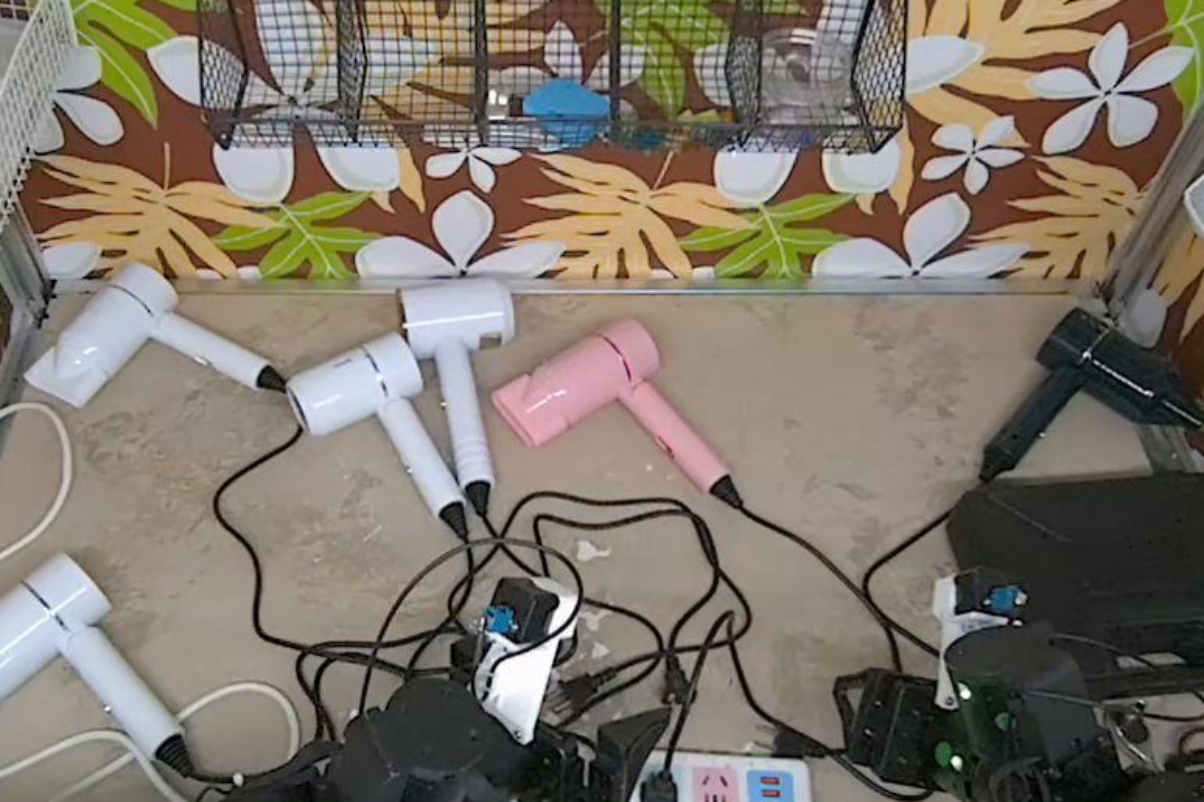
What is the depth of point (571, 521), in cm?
104.4
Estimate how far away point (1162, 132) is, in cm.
112.4
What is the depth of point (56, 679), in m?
0.94
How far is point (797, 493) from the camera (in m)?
1.07
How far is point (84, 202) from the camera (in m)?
1.19
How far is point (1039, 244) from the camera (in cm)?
122.2
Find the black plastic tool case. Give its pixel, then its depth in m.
(1136, 585), 0.942 m
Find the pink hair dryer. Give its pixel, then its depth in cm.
(609, 369), 109.4 cm
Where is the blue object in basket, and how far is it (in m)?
(574, 112), 0.957 m
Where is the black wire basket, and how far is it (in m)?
(588, 25), 0.988 m
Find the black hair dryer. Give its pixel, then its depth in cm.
(1086, 348), 111.0 cm
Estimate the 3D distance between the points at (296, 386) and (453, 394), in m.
0.15
